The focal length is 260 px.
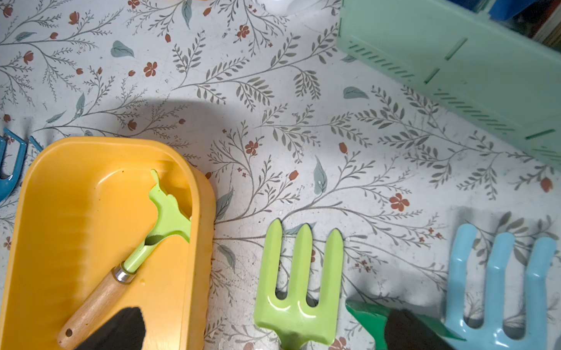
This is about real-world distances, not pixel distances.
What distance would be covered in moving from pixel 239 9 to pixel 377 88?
16.2 centimetres

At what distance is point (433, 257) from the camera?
0.223 meters

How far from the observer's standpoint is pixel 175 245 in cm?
25.2

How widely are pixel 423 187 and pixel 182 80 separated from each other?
0.255 meters

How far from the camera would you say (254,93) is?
0.856 feet

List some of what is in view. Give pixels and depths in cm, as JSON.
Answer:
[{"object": "mustard-yellow storage box", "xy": [68, 207], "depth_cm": 24.5}]

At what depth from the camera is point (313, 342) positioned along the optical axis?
22.9 centimetres

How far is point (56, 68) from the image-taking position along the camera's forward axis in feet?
0.985

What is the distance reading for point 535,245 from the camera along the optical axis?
0.204 m

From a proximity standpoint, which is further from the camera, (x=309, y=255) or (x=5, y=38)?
(x=5, y=38)

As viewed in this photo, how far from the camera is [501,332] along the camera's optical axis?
205mm

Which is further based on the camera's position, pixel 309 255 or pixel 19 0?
pixel 19 0

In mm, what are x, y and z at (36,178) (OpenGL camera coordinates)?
(-212, -3, -214)

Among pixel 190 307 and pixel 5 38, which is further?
pixel 5 38

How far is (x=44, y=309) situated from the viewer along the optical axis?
22.6 centimetres

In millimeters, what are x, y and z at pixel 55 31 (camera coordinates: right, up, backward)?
(-278, 166, -306)

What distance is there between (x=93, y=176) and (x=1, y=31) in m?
0.252

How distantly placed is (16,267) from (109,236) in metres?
0.072
